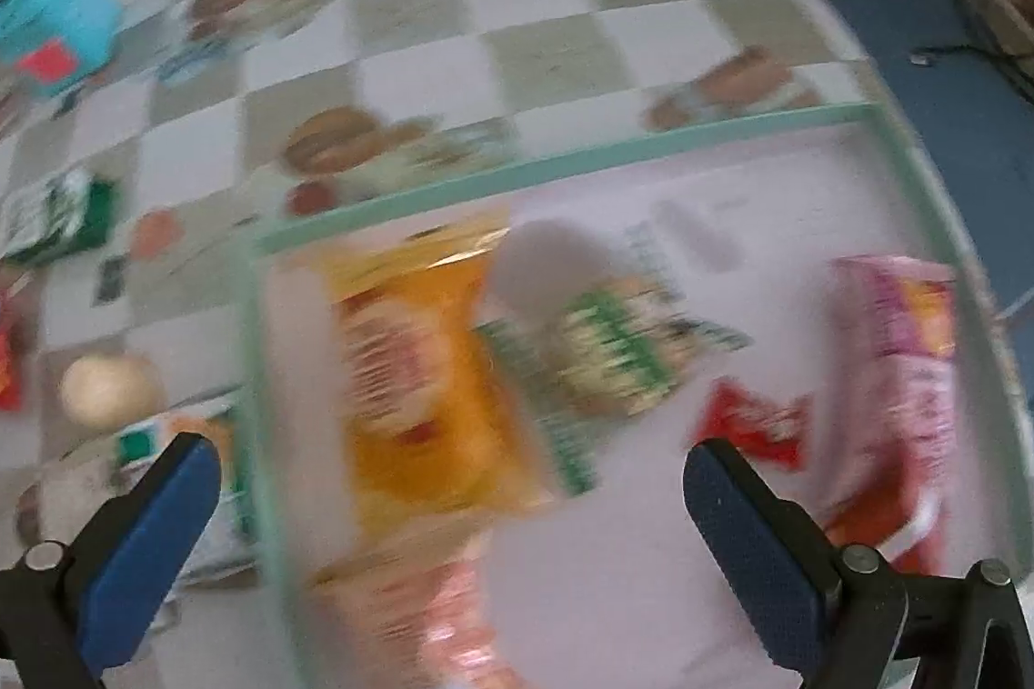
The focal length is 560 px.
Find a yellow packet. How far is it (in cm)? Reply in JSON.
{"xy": [435, 438], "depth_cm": 15.7}
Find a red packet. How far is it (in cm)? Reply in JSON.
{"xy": [767, 430], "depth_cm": 16.8}
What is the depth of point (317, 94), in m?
0.274
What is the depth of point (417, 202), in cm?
21.1
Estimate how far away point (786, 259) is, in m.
0.204
